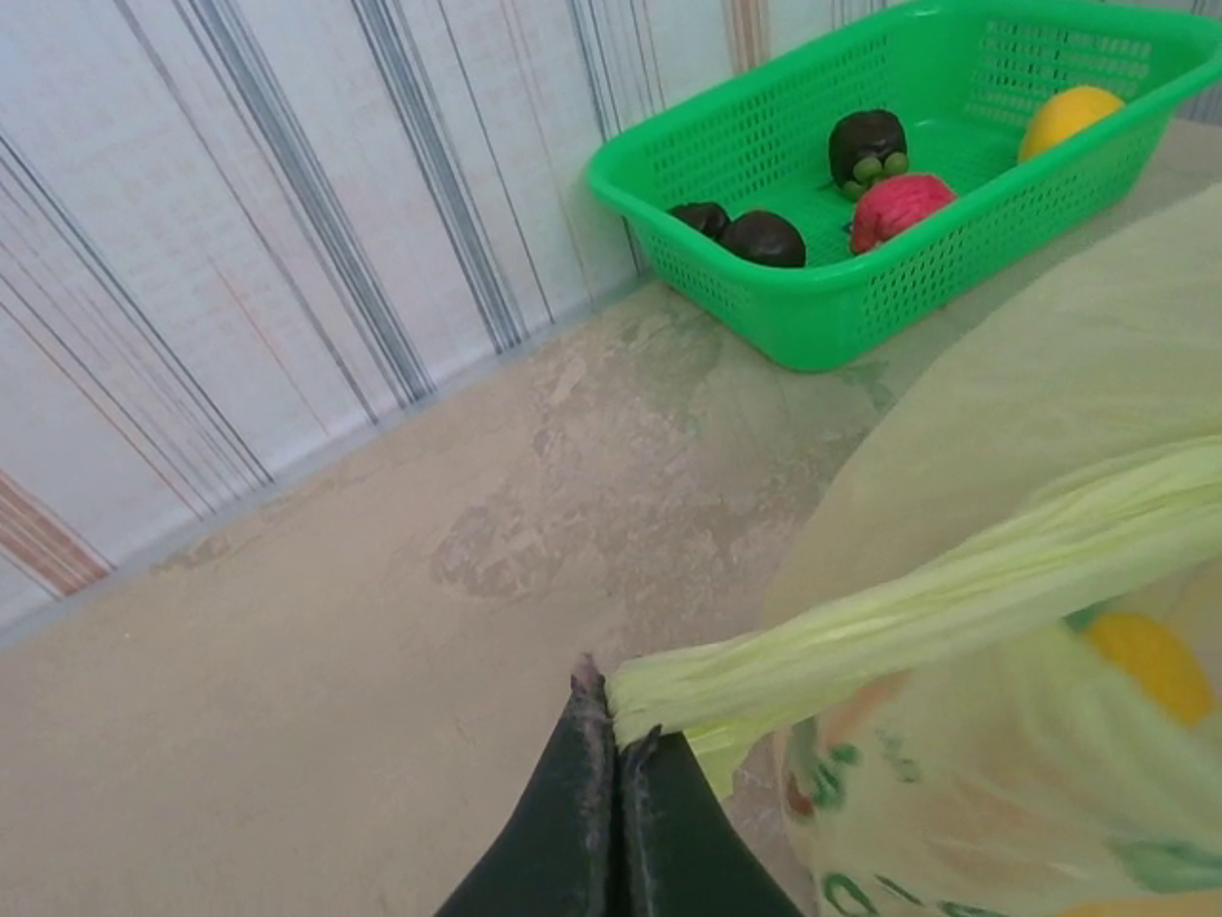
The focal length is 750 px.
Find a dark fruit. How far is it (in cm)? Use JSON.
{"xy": [760, 237], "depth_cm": 49.0}
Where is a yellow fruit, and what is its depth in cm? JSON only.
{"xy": [1079, 106], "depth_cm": 49.8}
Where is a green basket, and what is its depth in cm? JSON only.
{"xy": [965, 67], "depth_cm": 61.0}
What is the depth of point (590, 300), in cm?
62.0
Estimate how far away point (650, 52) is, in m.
0.54
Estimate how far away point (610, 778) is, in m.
0.07
